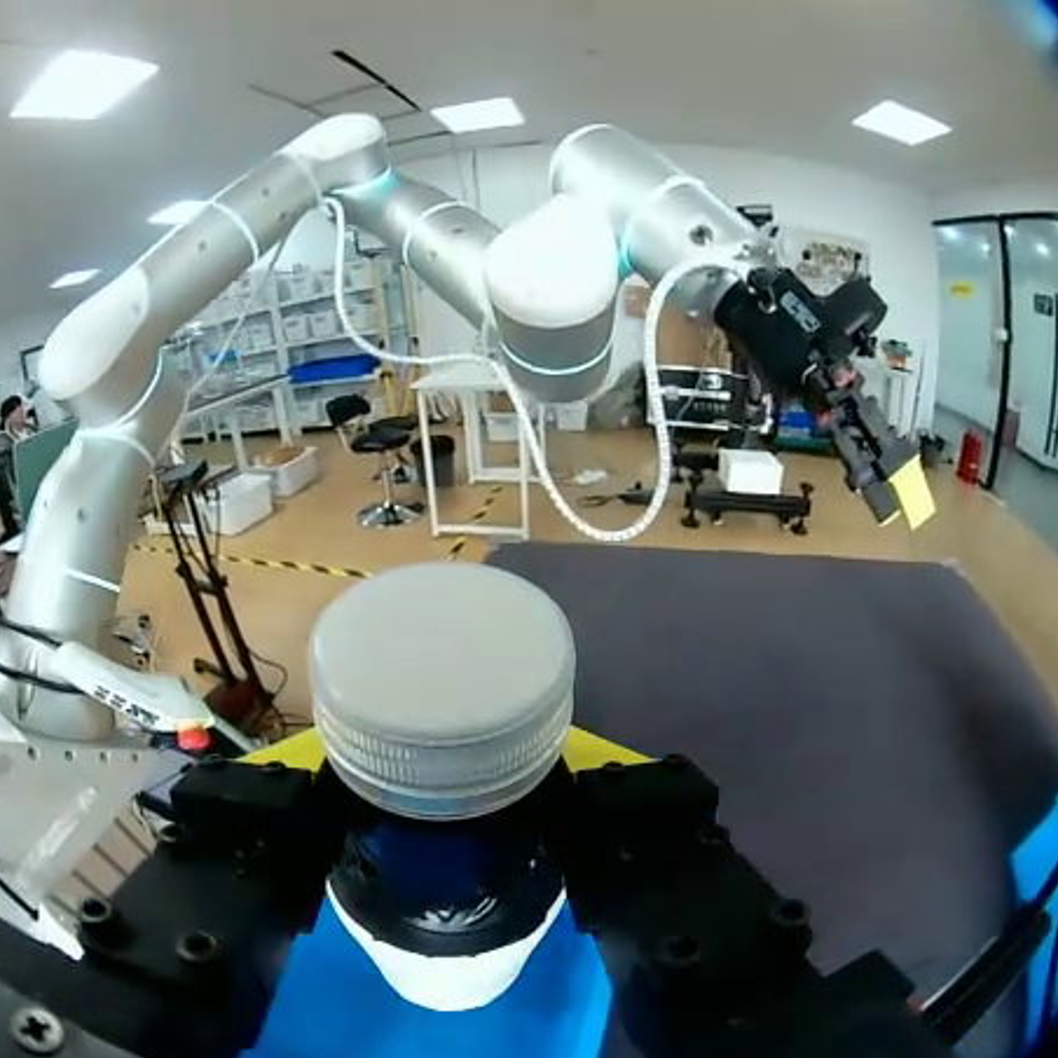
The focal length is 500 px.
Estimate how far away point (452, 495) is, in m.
2.799
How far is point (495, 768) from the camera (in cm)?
7.1
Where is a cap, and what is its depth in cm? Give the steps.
Position in the image: (443, 661)
Edges: (314, 691), (572, 691)
Span in the image = 572 - 314 = 258 px
Physical span ≈ 4.1 cm
Depth = focal length * physical span / span in the image = 500 * 4.1 / 258 = 7.9 cm
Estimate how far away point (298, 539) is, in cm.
243.7
